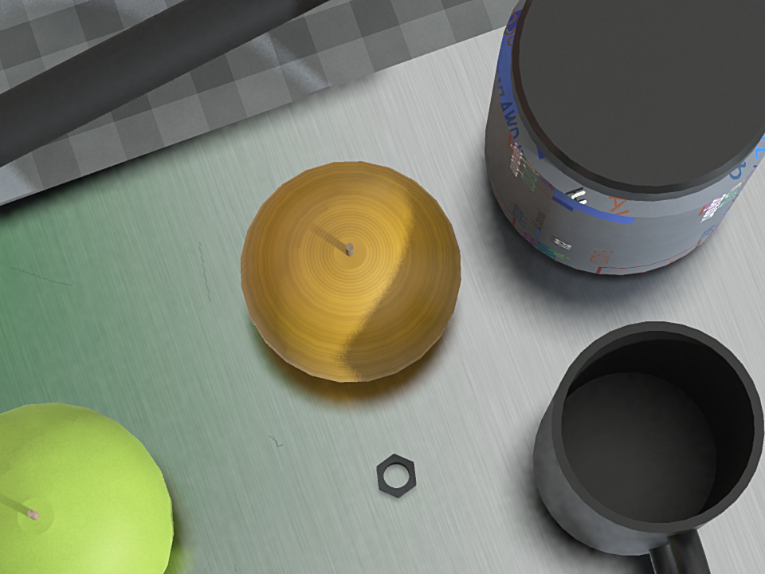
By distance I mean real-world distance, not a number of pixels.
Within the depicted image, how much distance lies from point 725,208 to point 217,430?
189 mm

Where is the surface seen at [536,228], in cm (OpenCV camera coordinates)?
(5.1, -2.0, 87.6)

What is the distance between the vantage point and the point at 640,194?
79.0 centimetres

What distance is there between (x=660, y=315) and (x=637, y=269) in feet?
0.071

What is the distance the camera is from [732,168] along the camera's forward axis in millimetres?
793

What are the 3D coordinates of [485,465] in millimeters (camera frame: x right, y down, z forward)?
(35, 61, 898)

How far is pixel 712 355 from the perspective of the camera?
81.5cm

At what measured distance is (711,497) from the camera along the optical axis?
87.8 cm

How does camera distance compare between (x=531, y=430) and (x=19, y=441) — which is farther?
(x=531, y=430)

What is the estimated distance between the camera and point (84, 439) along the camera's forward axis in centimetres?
83.5

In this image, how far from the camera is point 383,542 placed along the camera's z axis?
0.893m

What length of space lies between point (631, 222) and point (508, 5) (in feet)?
0.463

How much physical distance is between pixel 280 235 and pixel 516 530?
134mm

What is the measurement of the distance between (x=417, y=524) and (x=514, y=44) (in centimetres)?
18.5

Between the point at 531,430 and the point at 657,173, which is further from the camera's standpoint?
the point at 531,430

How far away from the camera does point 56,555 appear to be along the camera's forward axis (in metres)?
0.820

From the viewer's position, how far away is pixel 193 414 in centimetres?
90.0

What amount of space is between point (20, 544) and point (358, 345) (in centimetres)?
12.5

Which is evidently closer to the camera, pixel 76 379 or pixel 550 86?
pixel 550 86

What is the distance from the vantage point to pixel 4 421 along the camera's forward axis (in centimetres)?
84.3

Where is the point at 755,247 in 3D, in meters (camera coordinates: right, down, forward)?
(0.129, -0.014, 0.911)
